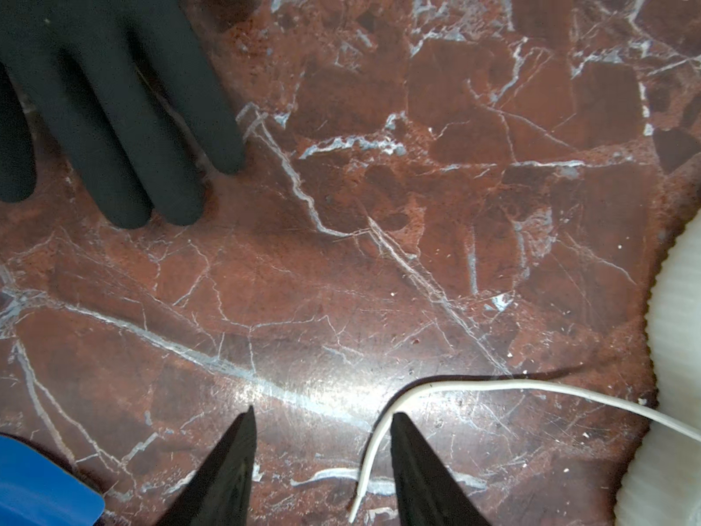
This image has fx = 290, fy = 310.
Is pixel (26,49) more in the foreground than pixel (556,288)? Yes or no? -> Yes
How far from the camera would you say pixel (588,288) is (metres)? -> 0.193 metres
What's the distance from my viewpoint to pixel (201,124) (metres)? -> 0.121 metres
